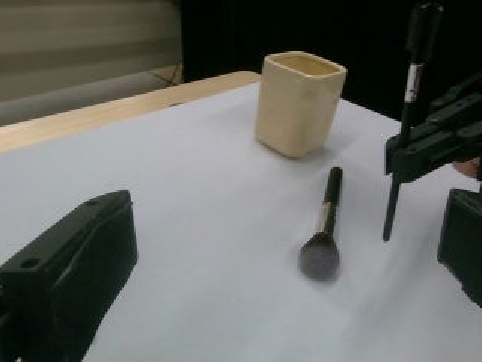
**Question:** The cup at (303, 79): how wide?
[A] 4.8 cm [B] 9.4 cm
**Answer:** B

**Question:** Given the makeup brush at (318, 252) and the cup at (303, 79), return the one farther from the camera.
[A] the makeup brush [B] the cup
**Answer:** B

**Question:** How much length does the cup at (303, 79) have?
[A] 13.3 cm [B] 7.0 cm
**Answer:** A

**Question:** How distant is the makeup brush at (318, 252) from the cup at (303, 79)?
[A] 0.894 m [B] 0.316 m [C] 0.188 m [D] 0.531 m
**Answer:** C

